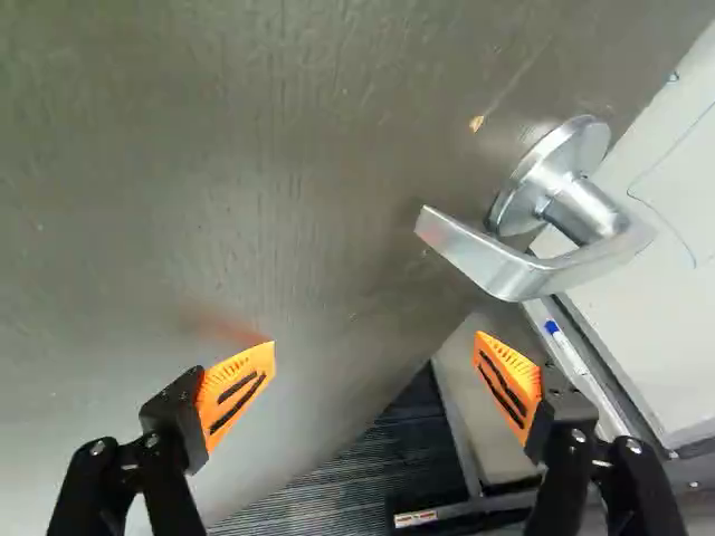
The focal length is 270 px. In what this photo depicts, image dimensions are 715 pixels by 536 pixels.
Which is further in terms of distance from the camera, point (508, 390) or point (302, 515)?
point (302, 515)

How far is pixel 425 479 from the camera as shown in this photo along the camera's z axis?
0.915 metres

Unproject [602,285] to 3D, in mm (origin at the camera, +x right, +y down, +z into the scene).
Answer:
(457, 11, 515)

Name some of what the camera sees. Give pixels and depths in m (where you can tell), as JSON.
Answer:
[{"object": "white board", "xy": [659, 247], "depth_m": 0.429}, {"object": "silver lever", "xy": [503, 265]}]

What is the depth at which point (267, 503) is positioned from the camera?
0.766m

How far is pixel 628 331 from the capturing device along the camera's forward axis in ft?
1.540

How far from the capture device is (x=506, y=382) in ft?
0.458

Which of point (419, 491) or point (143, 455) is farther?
point (419, 491)

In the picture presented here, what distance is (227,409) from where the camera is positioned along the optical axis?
0.136 m

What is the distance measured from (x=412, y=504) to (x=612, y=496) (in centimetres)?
100.5

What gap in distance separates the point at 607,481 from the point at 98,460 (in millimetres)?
189

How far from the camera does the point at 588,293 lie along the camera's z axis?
1.773 ft

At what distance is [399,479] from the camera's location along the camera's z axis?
0.894m

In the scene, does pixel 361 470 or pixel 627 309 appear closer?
pixel 627 309

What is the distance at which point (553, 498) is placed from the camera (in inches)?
3.24

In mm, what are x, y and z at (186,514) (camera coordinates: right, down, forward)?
(-55, 70, 77)

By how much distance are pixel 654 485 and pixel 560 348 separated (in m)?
0.540

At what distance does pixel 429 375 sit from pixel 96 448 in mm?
1207
